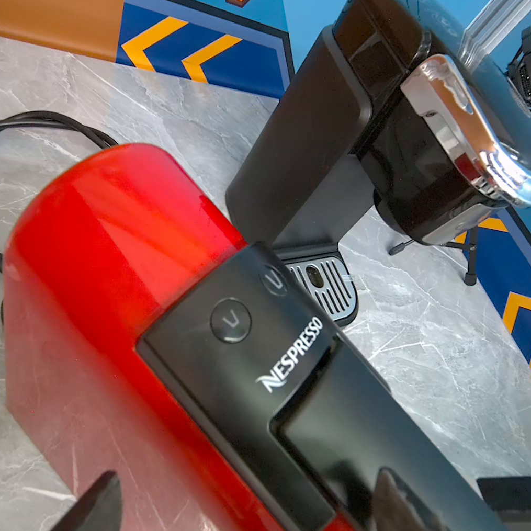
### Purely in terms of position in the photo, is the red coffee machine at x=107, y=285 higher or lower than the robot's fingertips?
higher

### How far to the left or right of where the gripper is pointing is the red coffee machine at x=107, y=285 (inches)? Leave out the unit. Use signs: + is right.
-1.7

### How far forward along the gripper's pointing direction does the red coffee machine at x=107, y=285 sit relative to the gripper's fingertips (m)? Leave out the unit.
0.033

